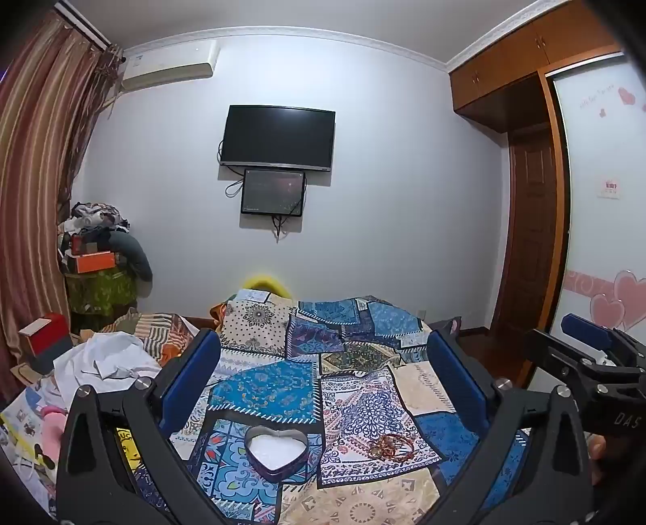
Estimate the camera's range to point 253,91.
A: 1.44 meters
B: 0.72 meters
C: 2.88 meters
A
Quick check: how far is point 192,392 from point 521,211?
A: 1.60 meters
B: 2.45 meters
B
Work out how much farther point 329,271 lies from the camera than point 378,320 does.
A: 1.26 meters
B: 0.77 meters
B
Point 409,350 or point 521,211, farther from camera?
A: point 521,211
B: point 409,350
A
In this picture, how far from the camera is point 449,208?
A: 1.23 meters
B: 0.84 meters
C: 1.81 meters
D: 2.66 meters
C
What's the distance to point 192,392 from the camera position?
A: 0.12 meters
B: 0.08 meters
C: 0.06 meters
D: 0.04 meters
B
